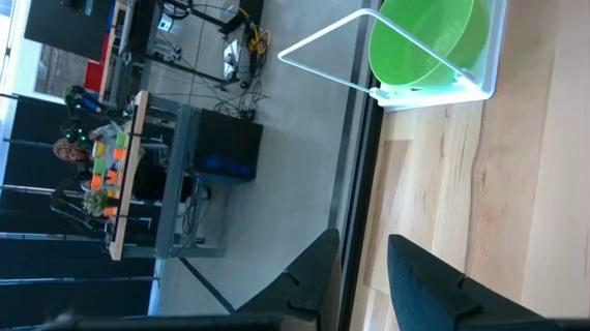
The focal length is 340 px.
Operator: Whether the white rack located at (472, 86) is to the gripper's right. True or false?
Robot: True.
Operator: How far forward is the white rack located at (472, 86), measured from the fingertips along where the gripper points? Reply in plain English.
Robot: Measured along the approach axis, the fingertips are short of the white rack located at (472, 86) by 22 cm.
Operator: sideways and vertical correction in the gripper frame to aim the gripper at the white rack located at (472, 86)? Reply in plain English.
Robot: The sideways and vertical offset from the gripper's axis to the white rack located at (472, 86) is 11 cm right and 4 cm up.
